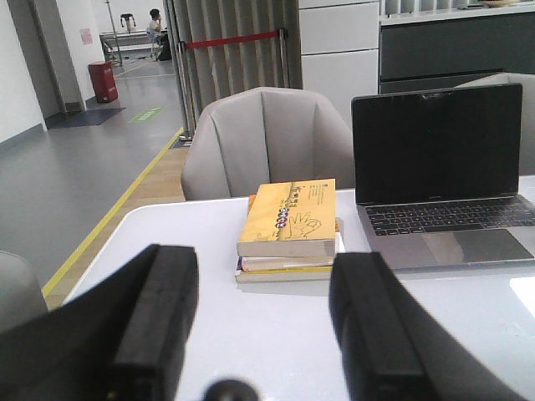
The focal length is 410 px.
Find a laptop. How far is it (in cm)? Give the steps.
Position in the image: (440, 204)
Edge pixels: (356, 184), (518, 173)
Size in the image = sqrt((518 - 356)**2 + (184 - 173)**2) = 162 px
Actual size ~ 29.7 cm
Depth = focal length * actual size / size in the image = 410 * 29.7 / 162 = 75.2 cm
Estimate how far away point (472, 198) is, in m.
0.775
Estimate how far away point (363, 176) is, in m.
0.783
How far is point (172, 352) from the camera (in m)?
0.086
